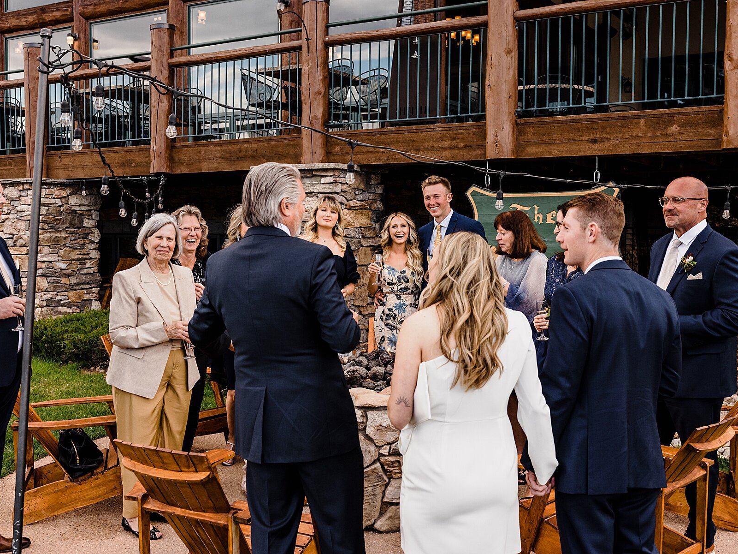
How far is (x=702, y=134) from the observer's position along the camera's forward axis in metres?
6.02

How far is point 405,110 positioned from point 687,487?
217 inches

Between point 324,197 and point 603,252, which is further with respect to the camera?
point 324,197

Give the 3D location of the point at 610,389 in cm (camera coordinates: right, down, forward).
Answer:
(91, 42, 252)

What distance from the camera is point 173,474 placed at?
2.79 meters

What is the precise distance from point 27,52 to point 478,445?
9.77 meters

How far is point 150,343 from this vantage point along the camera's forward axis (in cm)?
381

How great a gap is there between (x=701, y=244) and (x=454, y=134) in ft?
12.3

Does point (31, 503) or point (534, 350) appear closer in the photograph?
point (534, 350)

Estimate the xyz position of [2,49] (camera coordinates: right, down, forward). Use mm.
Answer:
(-7337, -4543, 12994)

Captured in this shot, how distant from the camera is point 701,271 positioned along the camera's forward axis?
3.61m

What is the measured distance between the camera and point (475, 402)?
7.99 ft

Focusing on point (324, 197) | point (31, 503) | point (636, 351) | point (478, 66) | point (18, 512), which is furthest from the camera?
point (478, 66)

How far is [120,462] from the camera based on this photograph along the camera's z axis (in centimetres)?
422

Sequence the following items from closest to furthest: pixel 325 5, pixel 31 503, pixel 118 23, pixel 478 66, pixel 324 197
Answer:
pixel 31 503 < pixel 324 197 < pixel 325 5 < pixel 478 66 < pixel 118 23

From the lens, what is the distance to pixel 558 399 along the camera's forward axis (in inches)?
100

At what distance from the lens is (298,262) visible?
255 centimetres

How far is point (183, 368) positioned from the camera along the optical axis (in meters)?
4.02

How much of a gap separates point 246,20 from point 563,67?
5.47 meters

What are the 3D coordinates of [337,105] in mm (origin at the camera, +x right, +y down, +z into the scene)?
(-407, -2177, 8376)

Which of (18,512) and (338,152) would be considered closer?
(18,512)

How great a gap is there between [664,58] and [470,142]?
5.58m

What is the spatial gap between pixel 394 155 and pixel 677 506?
15.0ft
